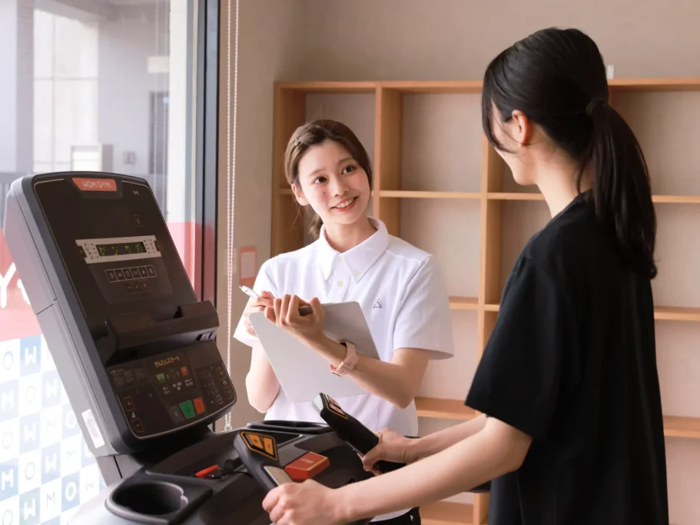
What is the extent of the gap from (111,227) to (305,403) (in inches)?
26.9

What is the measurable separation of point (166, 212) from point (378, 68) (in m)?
1.26

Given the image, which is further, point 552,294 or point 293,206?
point 293,206

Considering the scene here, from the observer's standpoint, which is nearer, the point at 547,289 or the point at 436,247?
the point at 547,289

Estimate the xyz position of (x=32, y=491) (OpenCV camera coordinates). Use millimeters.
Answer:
(-774, 559, 2028)

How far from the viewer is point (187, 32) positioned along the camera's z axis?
2816 mm

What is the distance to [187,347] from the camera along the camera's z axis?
1.24 meters

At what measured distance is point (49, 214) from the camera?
109cm

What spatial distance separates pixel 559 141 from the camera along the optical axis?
108 centimetres

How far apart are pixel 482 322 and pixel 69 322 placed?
2.28 m

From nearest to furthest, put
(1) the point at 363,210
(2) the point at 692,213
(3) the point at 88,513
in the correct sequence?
(3) the point at 88,513 → (1) the point at 363,210 → (2) the point at 692,213

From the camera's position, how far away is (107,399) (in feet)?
3.48

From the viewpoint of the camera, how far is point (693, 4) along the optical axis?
3199 millimetres

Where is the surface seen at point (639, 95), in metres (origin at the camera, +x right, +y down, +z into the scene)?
(1.13, -0.65, 3.25)

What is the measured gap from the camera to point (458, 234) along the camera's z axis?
11.4ft

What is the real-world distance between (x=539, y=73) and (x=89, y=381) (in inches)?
27.4

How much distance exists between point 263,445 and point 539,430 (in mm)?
380

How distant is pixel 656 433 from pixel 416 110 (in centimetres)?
251

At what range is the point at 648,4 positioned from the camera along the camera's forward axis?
325 cm

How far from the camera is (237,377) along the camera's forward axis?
3.00m

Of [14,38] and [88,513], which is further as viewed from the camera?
[14,38]

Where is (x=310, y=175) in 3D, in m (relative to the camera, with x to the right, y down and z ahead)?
(-0.09, -0.19, 1.84)

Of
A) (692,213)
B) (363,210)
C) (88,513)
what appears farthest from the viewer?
(692,213)
